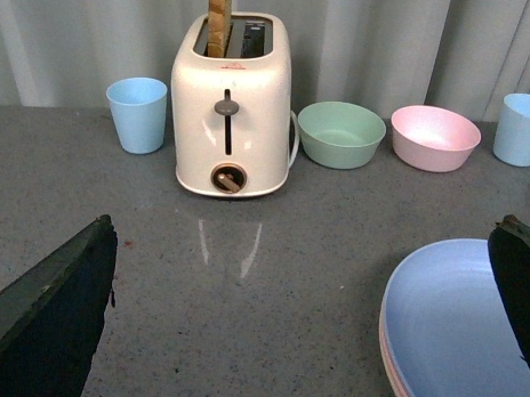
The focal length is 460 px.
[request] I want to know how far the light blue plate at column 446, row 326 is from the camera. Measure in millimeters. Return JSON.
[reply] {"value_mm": 397}
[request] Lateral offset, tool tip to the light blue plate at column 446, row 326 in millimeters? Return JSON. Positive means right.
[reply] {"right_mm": 153}
